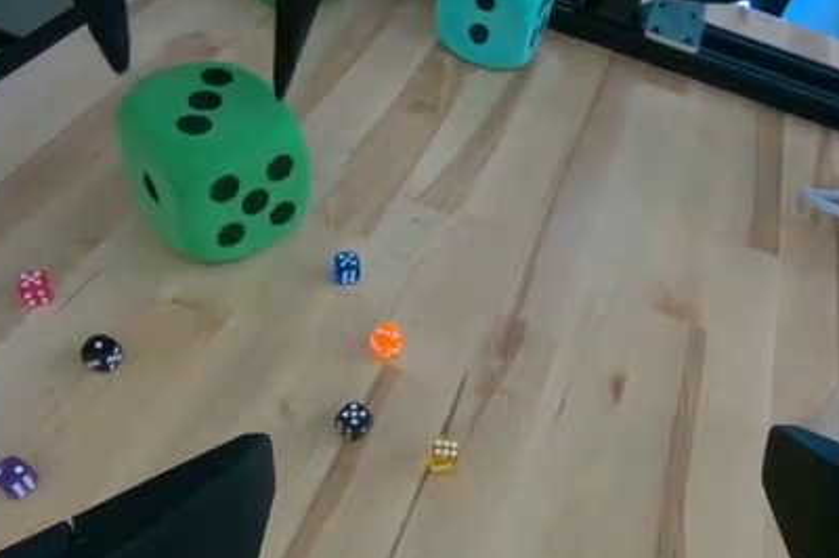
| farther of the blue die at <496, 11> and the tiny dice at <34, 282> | The blue die. |
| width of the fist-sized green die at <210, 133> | 95 millimetres. |
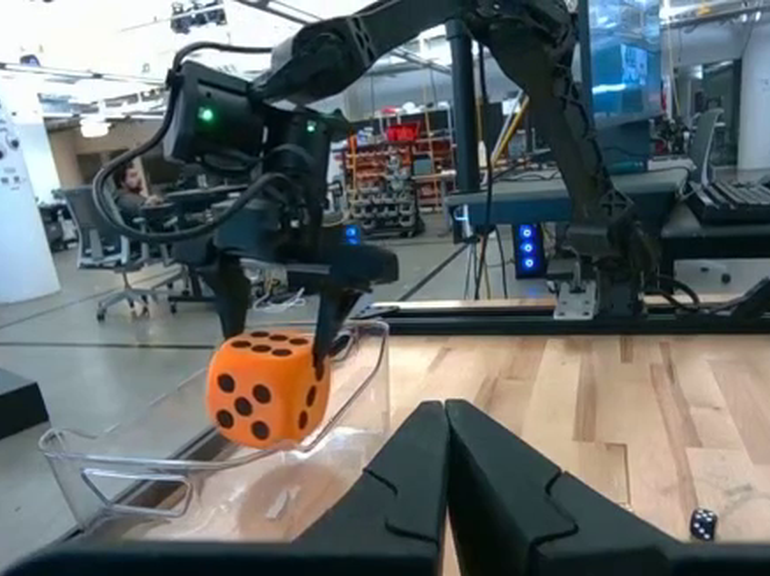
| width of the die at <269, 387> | 101 millimetres. |
